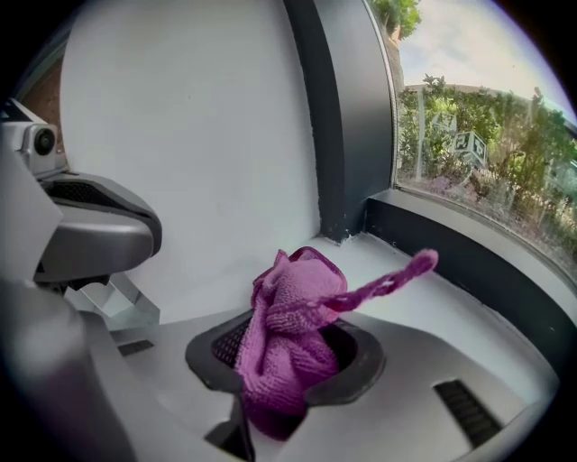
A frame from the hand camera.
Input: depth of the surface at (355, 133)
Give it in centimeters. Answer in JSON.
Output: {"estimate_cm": 11.2}
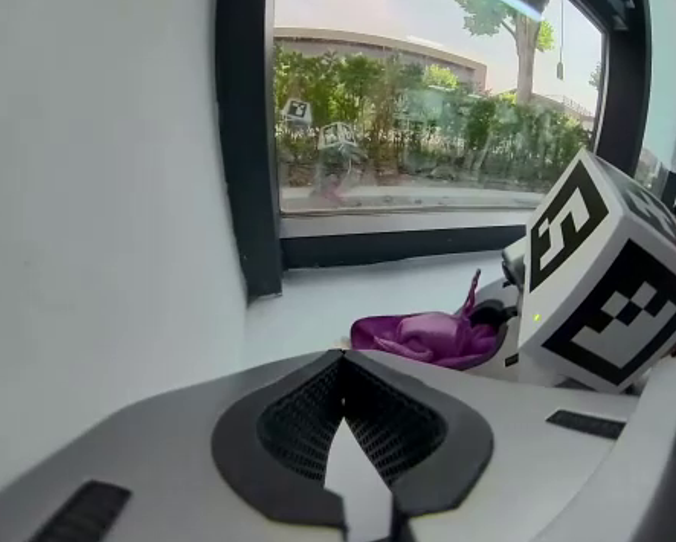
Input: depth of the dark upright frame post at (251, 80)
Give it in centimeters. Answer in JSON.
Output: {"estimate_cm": 14.9}
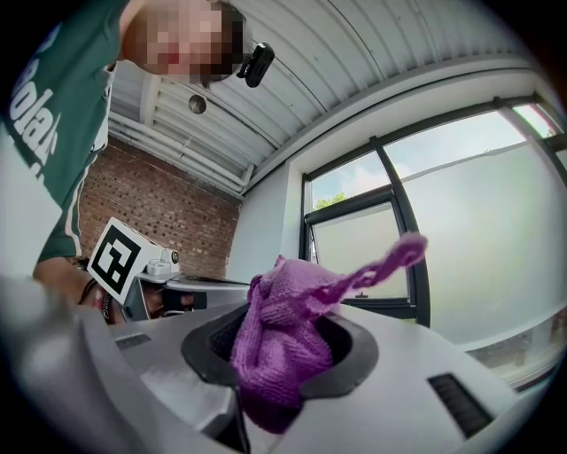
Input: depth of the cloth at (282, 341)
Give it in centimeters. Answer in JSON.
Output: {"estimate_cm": 6.3}
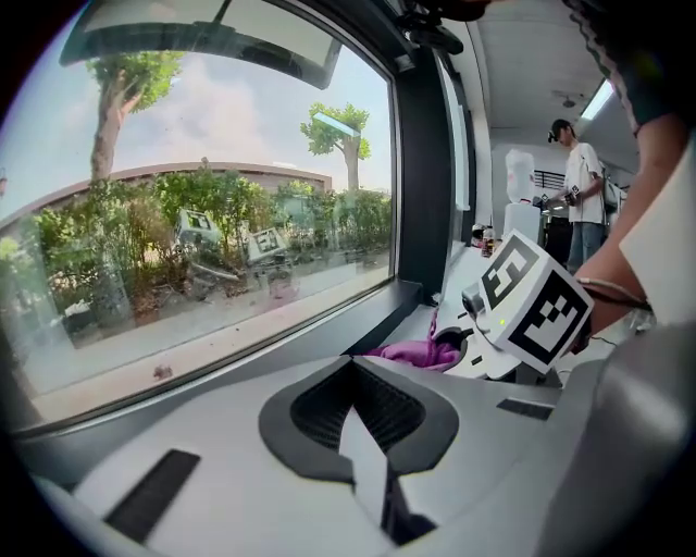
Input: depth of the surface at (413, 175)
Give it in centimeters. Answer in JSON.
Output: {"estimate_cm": 33.8}
